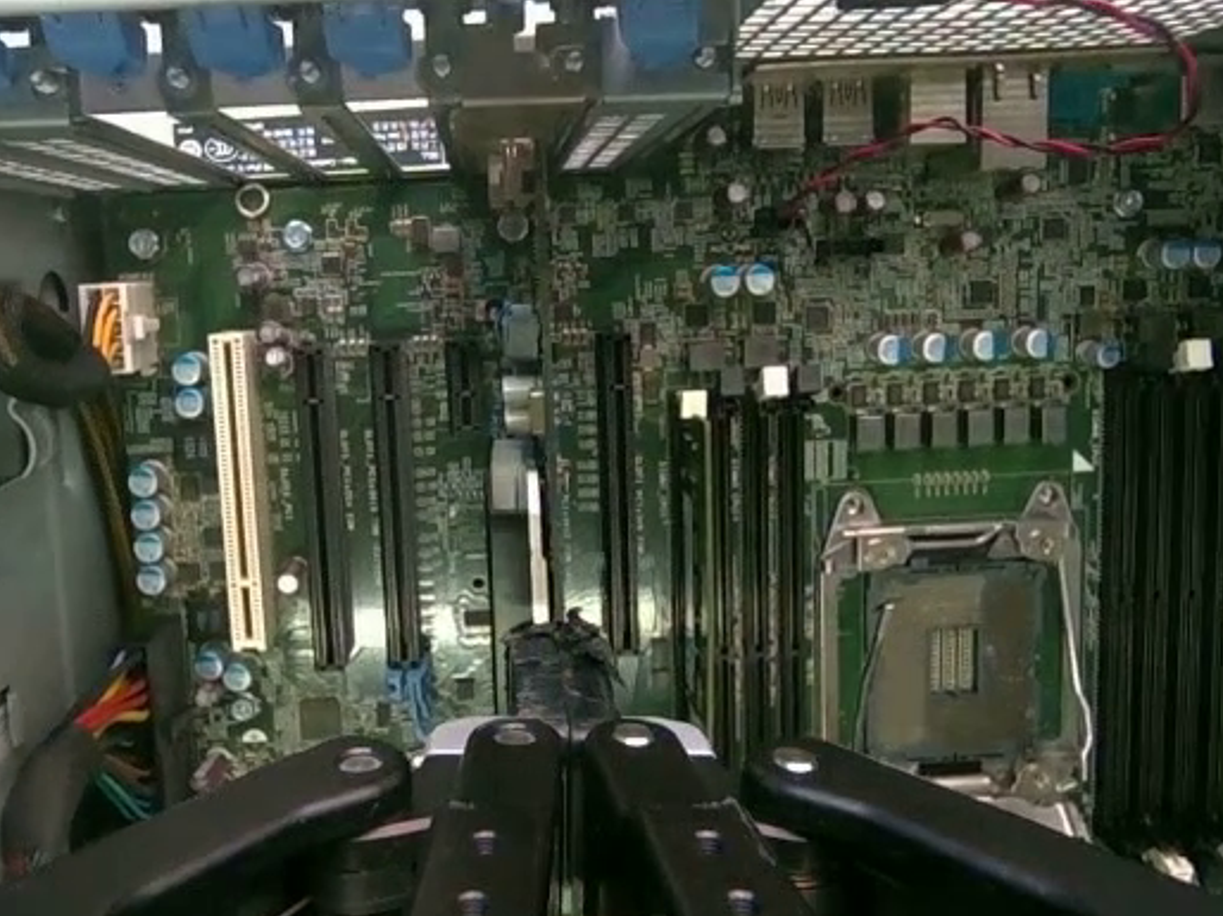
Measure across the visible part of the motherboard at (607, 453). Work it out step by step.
Real span ~ 27.4 cm
Opposite edges: (133, 466), (1118, 441)
Span in the image = sqrt((1118 - 133)**2 + (466 - 441)**2) = 985 px
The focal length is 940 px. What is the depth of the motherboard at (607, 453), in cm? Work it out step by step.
Depth = focal length * real span / span in the image = 940 * 27.4 / 985 = 26.1 cm
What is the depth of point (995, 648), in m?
0.27
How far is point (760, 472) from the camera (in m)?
0.26
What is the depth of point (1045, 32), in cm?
20.0
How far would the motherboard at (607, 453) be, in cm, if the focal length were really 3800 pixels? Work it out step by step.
Depth = focal length * real span / span in the image = 3800 * 27.4 / 985 = 105.7 cm
